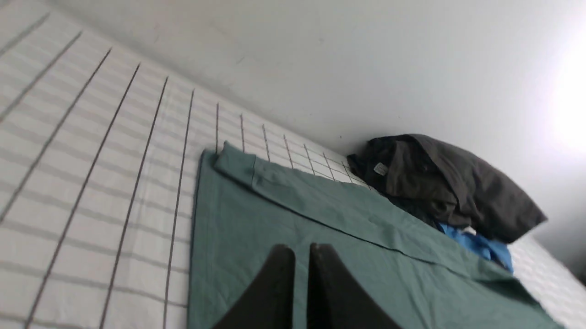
Prompt: Tell which is farther away: pixel column 115, row 50 or pixel column 518, row 53.
Response: Pixel column 518, row 53 lies farther out.

Prompt: Length of the straight line joining pixel column 159, row 123 and pixel column 2, row 144?
Response: Looks like 214mm.

Prompt: Work out how far pixel column 2, row 144 is from the camera's viewpoint.
Response: Estimated at 393mm.

Prompt: Pixel column 25, row 313 vs pixel column 362, row 40: is the first one farther from the camera? Write 1 for yes and 0 for no.
Response: 0

Prompt: When you look at this picture and think about how far things are from the camera, which would you say is nearer, pixel column 159, row 123 or pixel column 229, row 61?
Response: Pixel column 159, row 123 is in front.

Prompt: Length of the straight line joining pixel column 229, row 61 and pixel column 25, row 313?
Response: About 576mm, straight-line.

Prompt: Now find how far pixel column 115, row 50 is from pixel column 362, row 40.
Response: About 441mm, straight-line.

